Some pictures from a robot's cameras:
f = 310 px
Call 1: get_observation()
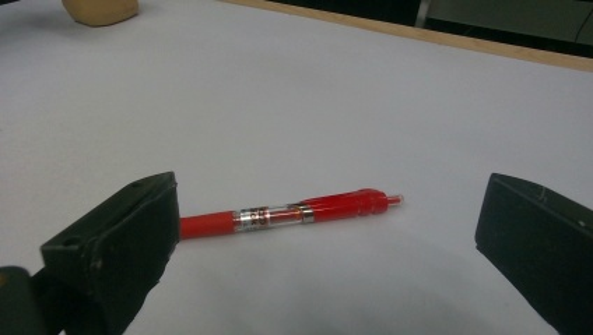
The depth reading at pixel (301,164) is 20 centimetres.
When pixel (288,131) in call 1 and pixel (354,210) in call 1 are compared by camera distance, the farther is pixel (288,131) in call 1.
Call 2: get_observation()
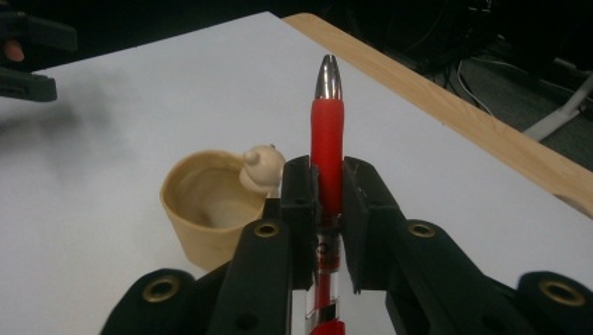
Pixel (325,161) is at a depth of 10 centimetres.
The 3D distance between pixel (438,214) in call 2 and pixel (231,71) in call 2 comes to 33 centimetres.
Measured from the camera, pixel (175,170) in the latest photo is 21 centimetres away.
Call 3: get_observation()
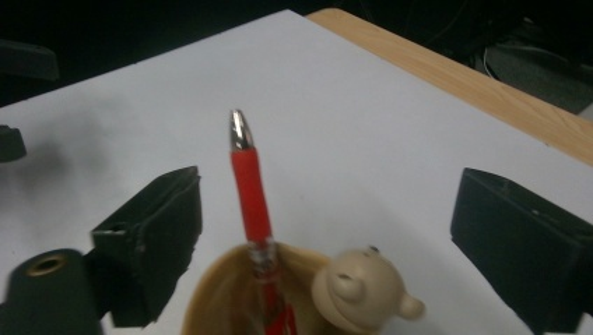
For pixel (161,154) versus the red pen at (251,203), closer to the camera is the red pen at (251,203).
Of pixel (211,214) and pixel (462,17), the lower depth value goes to pixel (211,214).
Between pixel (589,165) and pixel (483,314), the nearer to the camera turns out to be pixel (483,314).
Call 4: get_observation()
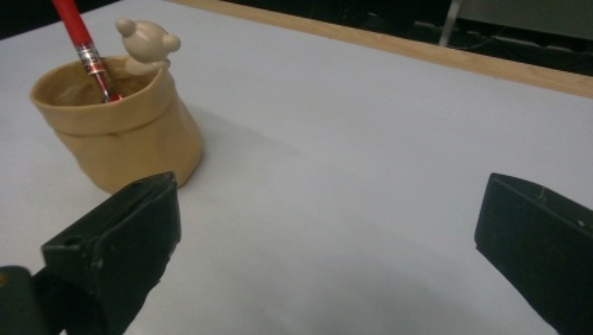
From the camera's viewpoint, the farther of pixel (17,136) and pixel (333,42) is pixel (333,42).
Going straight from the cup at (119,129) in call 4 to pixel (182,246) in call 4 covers 8 centimetres.
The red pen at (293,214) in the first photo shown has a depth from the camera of 17 centimetres.
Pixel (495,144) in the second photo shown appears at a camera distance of 38 centimetres.
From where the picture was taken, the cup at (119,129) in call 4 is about 17 centimetres away.
